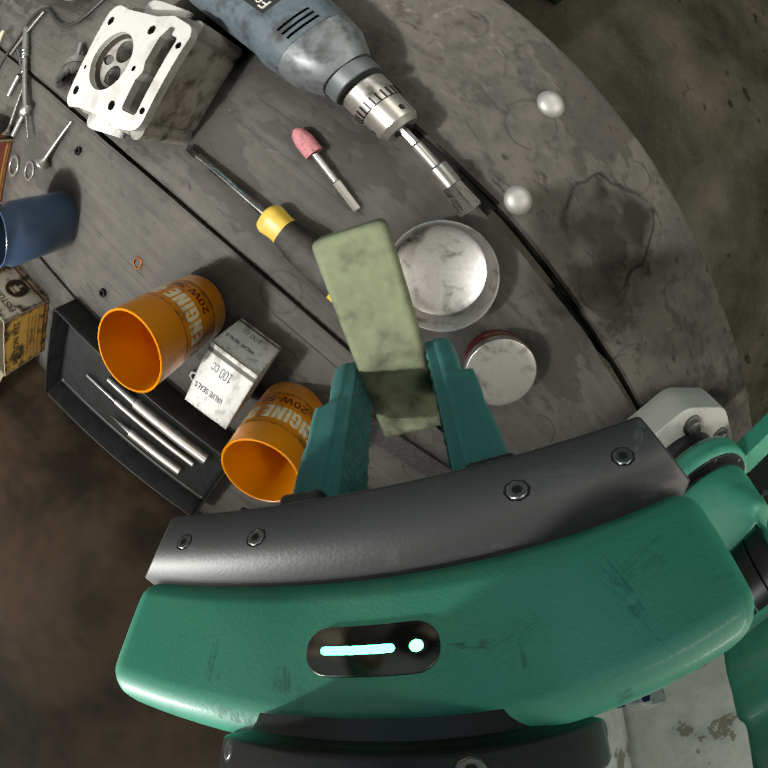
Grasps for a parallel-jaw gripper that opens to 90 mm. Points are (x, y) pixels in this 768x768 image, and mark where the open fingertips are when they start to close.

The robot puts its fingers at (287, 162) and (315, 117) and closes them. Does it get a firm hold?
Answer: Yes

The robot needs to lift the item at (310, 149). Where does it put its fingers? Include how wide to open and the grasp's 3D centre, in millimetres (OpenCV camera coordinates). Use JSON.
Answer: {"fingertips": [[313, 179], [342, 159]], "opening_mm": 29, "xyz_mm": [-46, -173, 251]}

